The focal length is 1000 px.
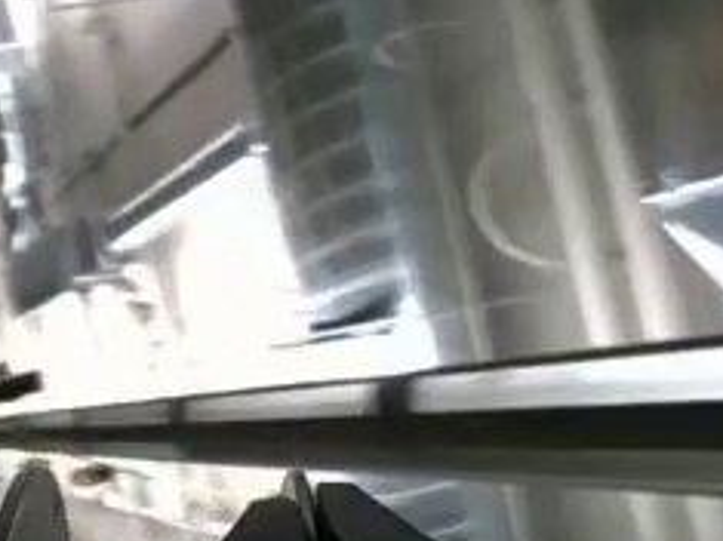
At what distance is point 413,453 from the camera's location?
1.994 m

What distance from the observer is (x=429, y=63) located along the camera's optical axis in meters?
2.816

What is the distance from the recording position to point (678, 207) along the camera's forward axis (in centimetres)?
171.5

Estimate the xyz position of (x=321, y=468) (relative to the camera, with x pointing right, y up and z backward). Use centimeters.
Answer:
(-10.1, -47.9, -238.5)

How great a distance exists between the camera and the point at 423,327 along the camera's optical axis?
106.43 inches

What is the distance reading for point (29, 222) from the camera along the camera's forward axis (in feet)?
17.872

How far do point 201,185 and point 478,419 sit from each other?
2.413 metres

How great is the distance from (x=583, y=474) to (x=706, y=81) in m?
0.630

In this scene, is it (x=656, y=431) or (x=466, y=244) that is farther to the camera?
(x=466, y=244)

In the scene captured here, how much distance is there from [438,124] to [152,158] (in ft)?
7.072

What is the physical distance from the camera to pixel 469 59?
271.3cm

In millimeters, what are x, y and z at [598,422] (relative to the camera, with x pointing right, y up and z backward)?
(344, -229, -1536)

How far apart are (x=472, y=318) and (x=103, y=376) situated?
2.757 m

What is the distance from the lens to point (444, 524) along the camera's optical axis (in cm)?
272.4

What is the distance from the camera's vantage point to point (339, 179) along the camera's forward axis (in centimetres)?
278.5

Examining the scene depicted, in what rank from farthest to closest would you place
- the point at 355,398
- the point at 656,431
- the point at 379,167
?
the point at 379,167
the point at 355,398
the point at 656,431

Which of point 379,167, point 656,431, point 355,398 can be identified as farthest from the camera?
point 379,167

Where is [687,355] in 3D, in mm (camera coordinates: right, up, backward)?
(437, -119, -1439)

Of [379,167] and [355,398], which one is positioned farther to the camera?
[379,167]

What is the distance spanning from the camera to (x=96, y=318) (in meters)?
4.981

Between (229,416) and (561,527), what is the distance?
0.966 metres

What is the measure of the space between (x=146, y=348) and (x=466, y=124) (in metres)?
2.514

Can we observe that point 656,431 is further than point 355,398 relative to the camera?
No
